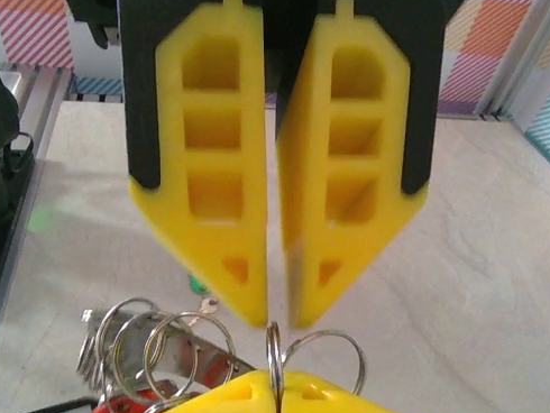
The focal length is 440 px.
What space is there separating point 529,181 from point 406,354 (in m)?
0.39

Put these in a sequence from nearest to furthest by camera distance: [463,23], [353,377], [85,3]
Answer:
1. [85,3]
2. [353,377]
3. [463,23]

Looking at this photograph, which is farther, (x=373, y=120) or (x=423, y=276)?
(x=423, y=276)

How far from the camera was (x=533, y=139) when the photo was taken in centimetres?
76.0

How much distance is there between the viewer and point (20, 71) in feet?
2.03

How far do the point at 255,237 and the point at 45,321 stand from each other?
0.33 m

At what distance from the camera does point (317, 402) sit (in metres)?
0.07

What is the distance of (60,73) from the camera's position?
63.4 cm

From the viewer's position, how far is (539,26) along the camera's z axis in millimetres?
731

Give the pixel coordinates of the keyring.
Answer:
(275, 347)

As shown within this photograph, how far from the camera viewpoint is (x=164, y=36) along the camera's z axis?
0.08m

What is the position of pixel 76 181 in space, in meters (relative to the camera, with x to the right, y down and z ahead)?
(-0.213, -0.027, 0.474)

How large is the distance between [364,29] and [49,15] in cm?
64.2

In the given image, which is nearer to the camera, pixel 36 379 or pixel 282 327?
pixel 36 379

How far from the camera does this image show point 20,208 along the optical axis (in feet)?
1.41

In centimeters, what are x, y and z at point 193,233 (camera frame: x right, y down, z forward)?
(-1.5, 0.5, 8.3)

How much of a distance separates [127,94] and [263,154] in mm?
27

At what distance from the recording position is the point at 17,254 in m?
0.39
